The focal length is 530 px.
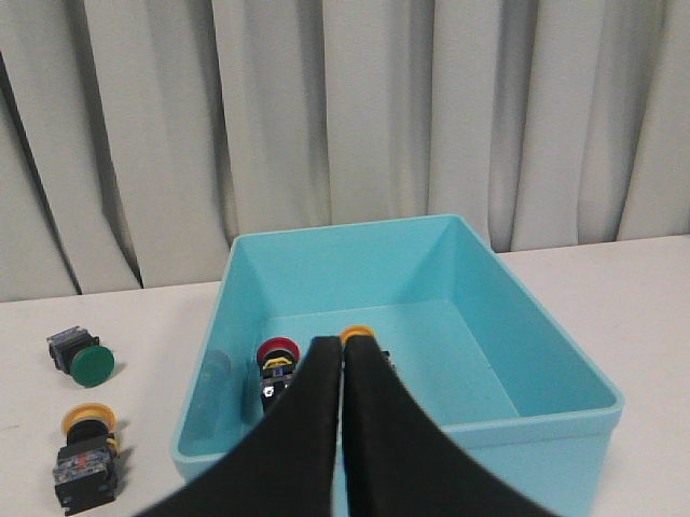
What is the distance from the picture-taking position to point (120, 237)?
657 mm

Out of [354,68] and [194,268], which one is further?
[194,268]

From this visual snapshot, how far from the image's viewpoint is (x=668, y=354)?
1.621 ft

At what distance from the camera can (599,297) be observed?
592mm

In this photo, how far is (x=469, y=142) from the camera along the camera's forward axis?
623mm

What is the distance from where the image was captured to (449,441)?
7.5 cm

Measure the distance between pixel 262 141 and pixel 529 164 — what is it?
323 mm

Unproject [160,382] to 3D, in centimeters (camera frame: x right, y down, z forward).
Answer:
(-17.0, 12.8, 50.0)

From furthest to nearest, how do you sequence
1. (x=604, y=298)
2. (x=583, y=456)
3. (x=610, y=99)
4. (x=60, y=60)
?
(x=610, y=99), (x=604, y=298), (x=60, y=60), (x=583, y=456)

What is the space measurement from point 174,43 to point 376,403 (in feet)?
1.831

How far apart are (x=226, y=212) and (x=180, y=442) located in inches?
16.13

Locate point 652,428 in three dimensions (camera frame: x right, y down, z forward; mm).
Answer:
(239, 140, 412)

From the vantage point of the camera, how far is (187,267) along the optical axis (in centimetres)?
67.4

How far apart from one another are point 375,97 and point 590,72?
0.790ft

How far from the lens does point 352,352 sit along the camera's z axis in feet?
0.336

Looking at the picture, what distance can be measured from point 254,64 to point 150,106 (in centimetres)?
12.0

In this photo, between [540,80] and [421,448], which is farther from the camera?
[540,80]

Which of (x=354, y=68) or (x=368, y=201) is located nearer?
(x=354, y=68)

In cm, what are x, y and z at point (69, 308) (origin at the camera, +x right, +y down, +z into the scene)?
(-32.9, 7.6, 64.8)

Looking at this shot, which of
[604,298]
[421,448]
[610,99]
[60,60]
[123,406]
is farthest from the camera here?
[610,99]

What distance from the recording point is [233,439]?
394 millimetres

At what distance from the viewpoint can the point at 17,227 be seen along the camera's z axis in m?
0.632

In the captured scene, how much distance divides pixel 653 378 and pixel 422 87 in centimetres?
37.8
